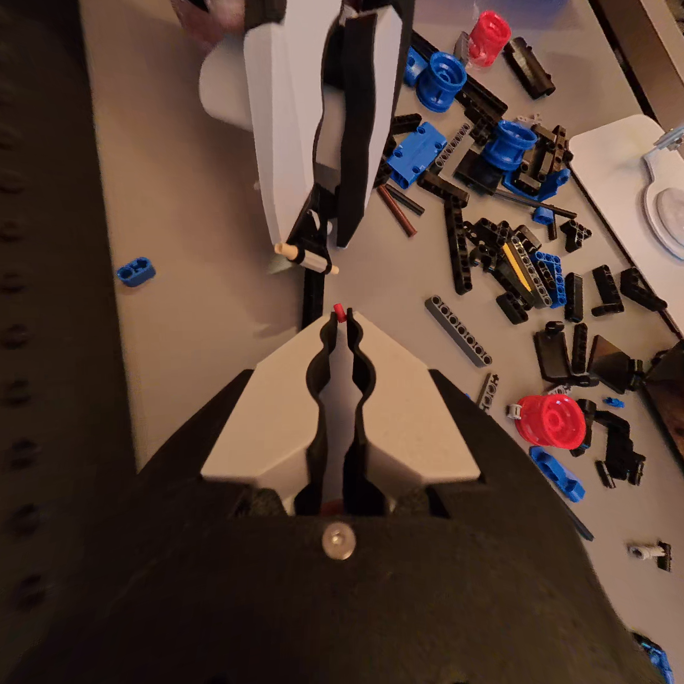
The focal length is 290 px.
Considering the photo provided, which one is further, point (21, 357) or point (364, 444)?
point (21, 357)

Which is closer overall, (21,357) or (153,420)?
(21,357)

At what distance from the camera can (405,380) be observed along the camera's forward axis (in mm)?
90

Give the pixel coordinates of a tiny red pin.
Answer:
(338, 312)

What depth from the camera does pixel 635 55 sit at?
1.104 feet

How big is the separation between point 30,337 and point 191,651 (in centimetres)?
12.7

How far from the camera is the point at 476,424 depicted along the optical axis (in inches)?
3.00

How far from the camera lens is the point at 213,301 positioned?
0.486 feet

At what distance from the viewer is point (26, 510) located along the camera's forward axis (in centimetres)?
9.7

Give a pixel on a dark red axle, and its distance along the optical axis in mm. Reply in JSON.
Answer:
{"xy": [398, 216], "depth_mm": 189}

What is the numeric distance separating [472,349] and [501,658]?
15.4 centimetres

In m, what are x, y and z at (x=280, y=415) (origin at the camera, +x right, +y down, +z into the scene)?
(-0.017, 0.020, 0.078)

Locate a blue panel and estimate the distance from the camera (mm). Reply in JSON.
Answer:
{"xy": [416, 155], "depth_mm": 199}

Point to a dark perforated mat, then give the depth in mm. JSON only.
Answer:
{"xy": [44, 259], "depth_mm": 116}

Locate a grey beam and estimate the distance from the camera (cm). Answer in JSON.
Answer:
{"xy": [459, 331], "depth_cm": 18.2}

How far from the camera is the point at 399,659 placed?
3.8cm

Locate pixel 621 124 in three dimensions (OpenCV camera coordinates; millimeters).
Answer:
(279, -217, 286)

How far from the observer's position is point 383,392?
8.6 centimetres

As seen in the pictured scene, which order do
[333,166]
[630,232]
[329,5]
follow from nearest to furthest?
[329,5]
[333,166]
[630,232]

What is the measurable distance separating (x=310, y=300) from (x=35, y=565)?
141 mm

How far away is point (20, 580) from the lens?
92 millimetres

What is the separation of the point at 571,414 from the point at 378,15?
0.731 ft
